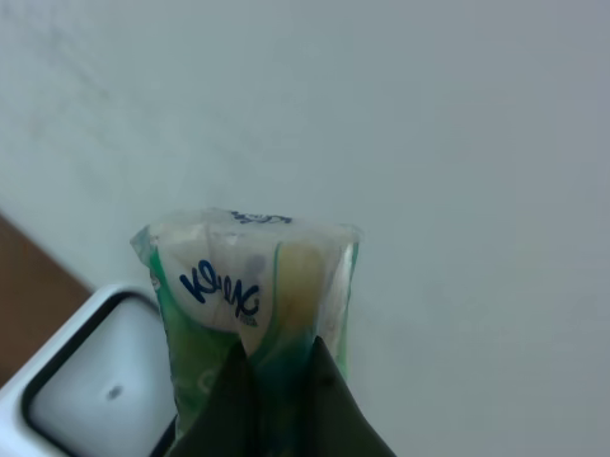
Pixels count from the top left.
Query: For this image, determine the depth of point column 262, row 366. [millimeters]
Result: It's roughly 85 millimeters from the lens.
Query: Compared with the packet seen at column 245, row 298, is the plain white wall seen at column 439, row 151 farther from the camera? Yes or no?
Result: Yes.
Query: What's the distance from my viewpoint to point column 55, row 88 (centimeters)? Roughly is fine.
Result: Depth: 23 centimeters.
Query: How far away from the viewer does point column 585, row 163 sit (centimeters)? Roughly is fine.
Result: Depth: 19 centimeters.
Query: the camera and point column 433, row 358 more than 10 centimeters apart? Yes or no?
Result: Yes.
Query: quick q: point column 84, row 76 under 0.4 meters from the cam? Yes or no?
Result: Yes.
